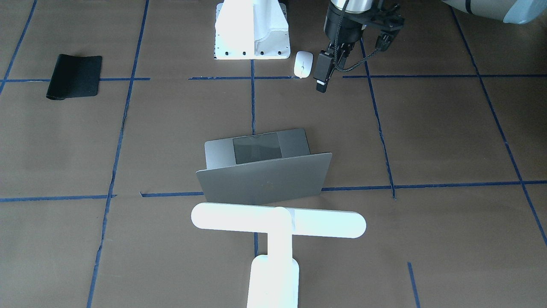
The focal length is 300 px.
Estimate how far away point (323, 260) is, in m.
0.766
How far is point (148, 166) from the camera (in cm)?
85.3
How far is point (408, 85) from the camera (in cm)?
101.4
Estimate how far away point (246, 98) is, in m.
0.962
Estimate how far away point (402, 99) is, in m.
0.990
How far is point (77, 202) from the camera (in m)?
0.802
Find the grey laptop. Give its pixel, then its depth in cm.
(274, 167), 66.4 cm
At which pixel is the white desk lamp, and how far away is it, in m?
(274, 279), 0.422 m
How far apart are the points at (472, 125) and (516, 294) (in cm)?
50.0
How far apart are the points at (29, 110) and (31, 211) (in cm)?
33.1
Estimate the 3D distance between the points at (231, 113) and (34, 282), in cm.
66.7
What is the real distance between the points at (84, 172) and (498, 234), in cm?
117.2
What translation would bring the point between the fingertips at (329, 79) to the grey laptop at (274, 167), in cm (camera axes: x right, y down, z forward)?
-12.4, 19.6, 0.6
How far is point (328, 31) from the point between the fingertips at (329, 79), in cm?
12.9
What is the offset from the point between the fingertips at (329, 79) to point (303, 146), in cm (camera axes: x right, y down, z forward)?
-3.7, 14.0, 23.0
